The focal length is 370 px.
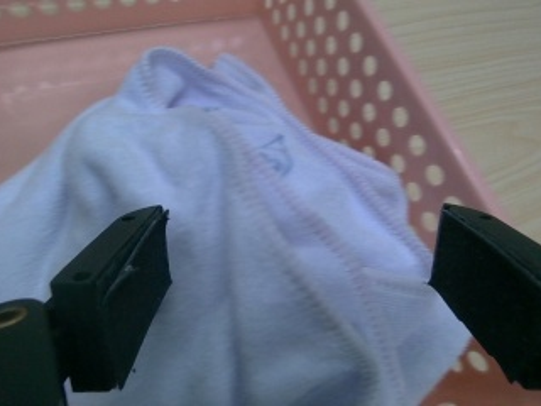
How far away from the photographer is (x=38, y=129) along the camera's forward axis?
0.203m

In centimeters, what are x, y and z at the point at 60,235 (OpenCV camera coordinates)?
(-8.0, 1.2, 13.7)

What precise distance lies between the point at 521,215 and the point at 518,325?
0.692 ft

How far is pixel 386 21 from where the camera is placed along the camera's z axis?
29.8 centimetres

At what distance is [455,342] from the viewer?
0.126 meters

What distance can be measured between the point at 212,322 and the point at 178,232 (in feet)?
0.088

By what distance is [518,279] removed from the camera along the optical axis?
0.069m

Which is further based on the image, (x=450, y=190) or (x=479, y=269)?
(x=450, y=190)

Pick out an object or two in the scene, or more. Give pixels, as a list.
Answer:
- garment [262, 229]

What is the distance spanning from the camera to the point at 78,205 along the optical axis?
132mm

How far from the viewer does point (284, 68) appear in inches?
9.86

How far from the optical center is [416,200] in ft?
0.540

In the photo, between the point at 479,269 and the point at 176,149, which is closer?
the point at 479,269

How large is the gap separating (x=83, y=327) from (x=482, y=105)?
11.97 inches

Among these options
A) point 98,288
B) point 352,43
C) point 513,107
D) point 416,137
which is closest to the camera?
point 98,288

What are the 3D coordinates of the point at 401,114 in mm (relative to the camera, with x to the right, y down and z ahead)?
(58, -39, 163)

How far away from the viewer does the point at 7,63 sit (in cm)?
21.5

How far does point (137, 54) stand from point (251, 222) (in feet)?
0.606
